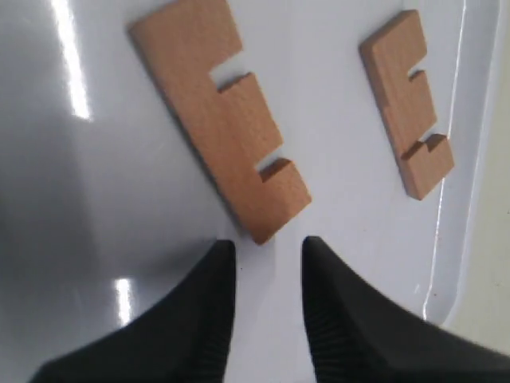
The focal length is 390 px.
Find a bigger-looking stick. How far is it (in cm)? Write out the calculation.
Pixel: (214, 112)
Edges: (186, 138), (265, 98)
Apparent size = sqrt((265 - 186)**2 + (138 - 98)**2) = 89 px
Physical size ~ 2.6 cm
Distance from the camera = focal length * physical size / apparent size = 390 * 2.6 / 89 = 11.4 cm
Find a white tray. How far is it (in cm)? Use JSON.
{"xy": [96, 200], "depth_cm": 10.3}
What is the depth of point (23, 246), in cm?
9.7
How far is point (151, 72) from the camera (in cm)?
10.1
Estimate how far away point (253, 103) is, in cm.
11.4
